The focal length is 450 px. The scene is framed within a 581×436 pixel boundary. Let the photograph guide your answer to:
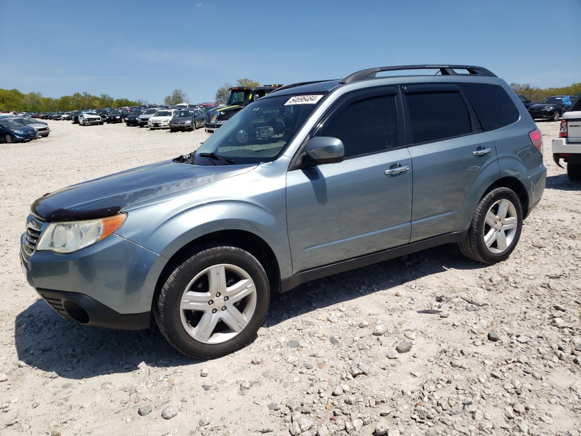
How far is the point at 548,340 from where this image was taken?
314 cm

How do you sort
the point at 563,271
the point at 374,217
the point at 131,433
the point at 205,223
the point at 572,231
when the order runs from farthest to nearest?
1. the point at 572,231
2. the point at 563,271
3. the point at 374,217
4. the point at 205,223
5. the point at 131,433

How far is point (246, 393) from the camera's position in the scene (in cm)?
279

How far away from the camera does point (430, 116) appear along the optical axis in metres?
4.06

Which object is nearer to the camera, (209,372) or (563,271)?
(209,372)

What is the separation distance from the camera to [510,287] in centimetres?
405

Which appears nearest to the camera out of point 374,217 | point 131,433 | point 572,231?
point 131,433

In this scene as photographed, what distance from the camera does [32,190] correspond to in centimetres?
985

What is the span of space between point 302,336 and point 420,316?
0.99 m

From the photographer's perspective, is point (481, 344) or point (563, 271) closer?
point (481, 344)

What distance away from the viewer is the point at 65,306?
2891 mm

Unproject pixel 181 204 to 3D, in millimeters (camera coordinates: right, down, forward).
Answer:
(-713, -90, 2918)

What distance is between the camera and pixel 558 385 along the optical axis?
266cm

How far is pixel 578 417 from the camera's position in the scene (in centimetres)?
239

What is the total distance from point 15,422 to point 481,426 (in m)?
2.63

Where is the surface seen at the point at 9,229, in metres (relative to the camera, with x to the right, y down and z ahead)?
(-4.20, 0.17, 6.66)

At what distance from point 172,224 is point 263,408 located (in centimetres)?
125

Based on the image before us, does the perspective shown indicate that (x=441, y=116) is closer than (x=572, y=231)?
Yes

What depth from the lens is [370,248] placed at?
374 cm

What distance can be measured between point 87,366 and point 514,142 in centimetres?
432

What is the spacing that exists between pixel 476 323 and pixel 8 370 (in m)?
3.44

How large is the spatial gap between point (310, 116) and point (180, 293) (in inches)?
65.8

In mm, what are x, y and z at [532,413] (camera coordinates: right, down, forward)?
(1321, 1063, 2436)
